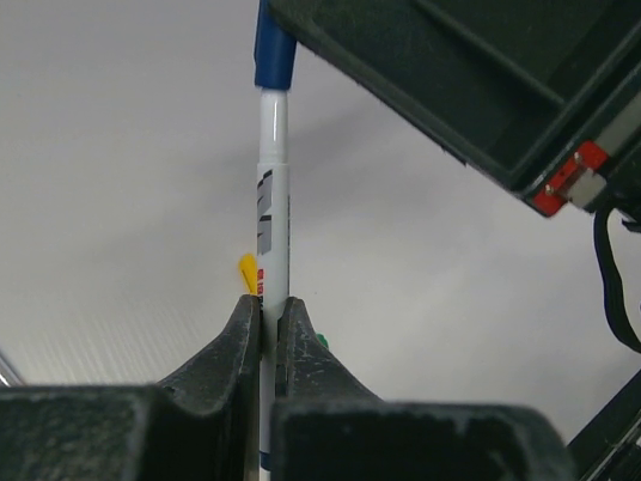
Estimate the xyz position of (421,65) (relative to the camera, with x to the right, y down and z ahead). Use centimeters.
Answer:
(2.6, -4.5, 12.4)

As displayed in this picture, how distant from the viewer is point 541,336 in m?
0.437

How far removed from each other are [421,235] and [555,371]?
169mm

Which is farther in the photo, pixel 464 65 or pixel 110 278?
pixel 110 278

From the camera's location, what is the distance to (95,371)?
297 millimetres

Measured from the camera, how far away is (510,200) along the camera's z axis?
0.522 meters

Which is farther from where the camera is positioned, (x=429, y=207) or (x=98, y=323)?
(x=429, y=207)

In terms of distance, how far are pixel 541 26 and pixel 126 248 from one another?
12.22 inches

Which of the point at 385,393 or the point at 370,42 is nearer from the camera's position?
the point at 370,42

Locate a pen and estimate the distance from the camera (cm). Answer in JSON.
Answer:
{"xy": [272, 169], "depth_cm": 13.5}

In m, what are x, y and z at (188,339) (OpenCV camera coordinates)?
(-0.095, 0.071, 0.328)

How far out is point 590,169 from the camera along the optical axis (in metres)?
0.121

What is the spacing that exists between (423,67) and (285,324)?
75mm

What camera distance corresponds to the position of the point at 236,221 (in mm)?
393

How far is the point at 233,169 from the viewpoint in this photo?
1.379ft

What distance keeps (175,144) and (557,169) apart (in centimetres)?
35.5

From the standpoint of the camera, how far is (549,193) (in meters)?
0.123

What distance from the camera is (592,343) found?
1.485ft
